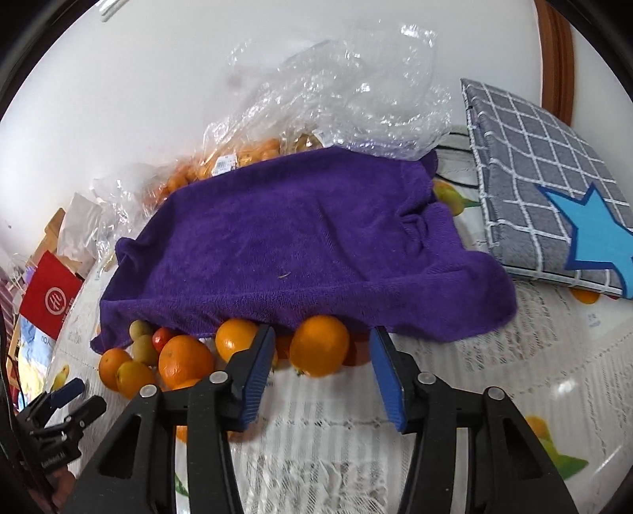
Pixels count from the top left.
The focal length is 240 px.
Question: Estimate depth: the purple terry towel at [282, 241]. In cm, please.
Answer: 21 centimetres

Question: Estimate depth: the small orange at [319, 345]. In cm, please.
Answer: 12 centimetres

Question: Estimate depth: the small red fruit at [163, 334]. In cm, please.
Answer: 16 centimetres

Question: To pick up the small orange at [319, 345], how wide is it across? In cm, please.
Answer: 3 centimetres

